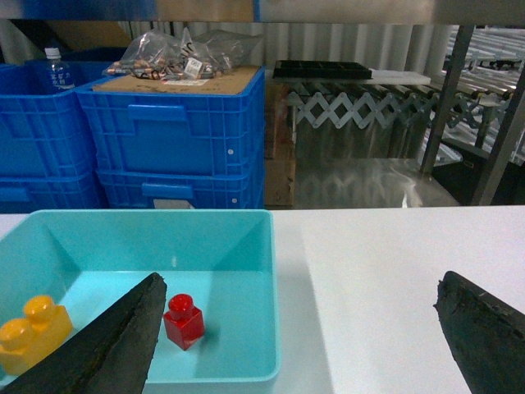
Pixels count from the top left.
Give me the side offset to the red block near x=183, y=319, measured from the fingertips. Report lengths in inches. Probably 4.0 inches to the left.
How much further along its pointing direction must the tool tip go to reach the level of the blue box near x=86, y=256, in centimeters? Still 28.5 centimeters.
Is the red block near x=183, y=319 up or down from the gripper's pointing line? You'd move down.
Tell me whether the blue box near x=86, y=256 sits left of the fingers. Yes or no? Yes.
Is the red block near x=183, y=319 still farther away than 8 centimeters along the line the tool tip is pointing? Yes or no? Yes.
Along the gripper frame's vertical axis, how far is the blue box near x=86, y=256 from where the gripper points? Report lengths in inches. Move the gripper 8.8 inches down.
